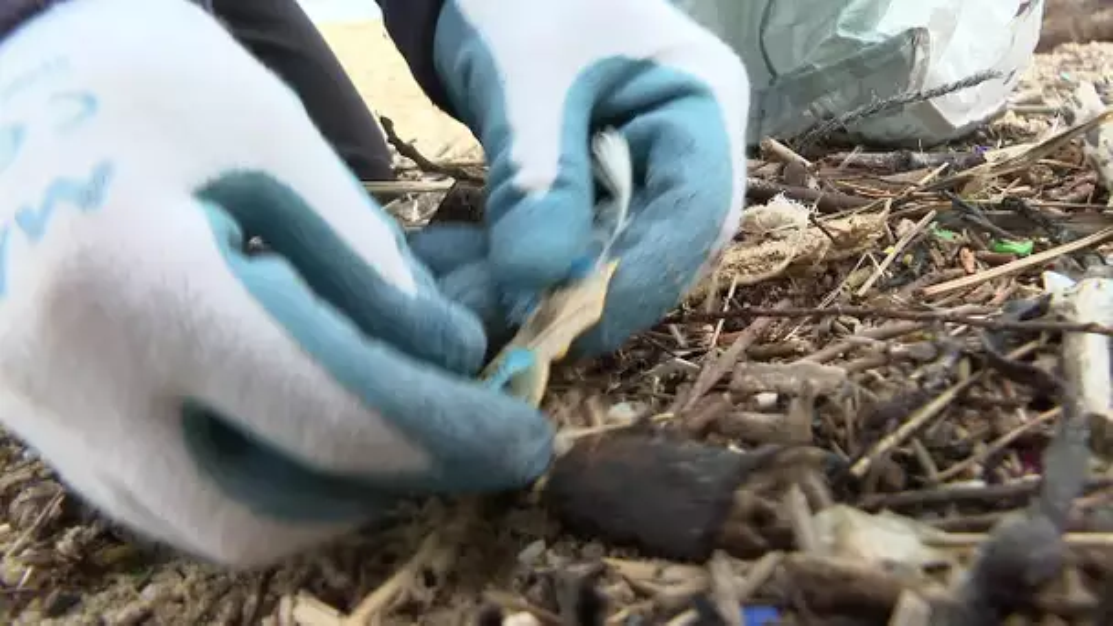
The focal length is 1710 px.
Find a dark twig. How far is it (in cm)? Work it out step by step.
Pixel: (888, 107)
Edge pixels: (797, 141), (998, 72)
Size in the image = √((998 − 797)² + (141 − 72)²) = 213 px
Physical size ≈ 9.0 cm
Depth = focal length × physical size ÷ size in the image = 1710 × 9.0 ÷ 213 = 72.3 cm
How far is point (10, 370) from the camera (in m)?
0.38
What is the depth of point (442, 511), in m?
0.41
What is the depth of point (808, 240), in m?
0.54
